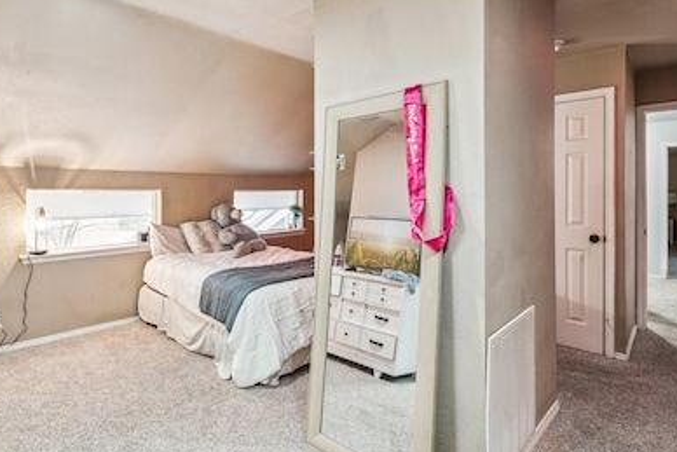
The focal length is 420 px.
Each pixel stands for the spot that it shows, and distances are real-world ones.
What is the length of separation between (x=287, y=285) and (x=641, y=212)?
3.28 meters

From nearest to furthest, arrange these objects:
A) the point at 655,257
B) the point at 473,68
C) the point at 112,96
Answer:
the point at 473,68, the point at 112,96, the point at 655,257

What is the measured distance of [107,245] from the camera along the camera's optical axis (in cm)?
416

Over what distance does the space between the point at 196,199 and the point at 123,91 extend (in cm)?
174

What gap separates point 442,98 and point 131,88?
2.63m

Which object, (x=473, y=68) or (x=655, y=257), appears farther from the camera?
(x=655, y=257)

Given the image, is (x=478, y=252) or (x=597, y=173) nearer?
(x=478, y=252)

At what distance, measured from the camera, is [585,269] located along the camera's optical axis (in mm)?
3524

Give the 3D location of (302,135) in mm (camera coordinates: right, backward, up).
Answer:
(-462, -5055, 1138)

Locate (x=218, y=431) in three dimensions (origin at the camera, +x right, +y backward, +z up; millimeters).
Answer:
(-682, -2407, -1136)

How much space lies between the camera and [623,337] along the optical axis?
3607mm

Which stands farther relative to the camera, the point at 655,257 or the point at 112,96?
the point at 655,257

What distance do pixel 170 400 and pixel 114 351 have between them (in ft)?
3.69

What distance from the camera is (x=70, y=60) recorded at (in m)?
2.75

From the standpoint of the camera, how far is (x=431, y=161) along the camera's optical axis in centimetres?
182

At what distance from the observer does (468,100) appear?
5.72 feet

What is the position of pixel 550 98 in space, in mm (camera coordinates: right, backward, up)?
(1176, -2392, 728)

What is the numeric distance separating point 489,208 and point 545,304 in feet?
3.07

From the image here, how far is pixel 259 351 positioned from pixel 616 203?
2.90 meters

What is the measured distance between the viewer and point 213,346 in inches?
130

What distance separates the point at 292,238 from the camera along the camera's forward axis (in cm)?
582

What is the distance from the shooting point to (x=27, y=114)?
3.02m

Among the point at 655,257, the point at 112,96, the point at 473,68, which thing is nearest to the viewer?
the point at 473,68
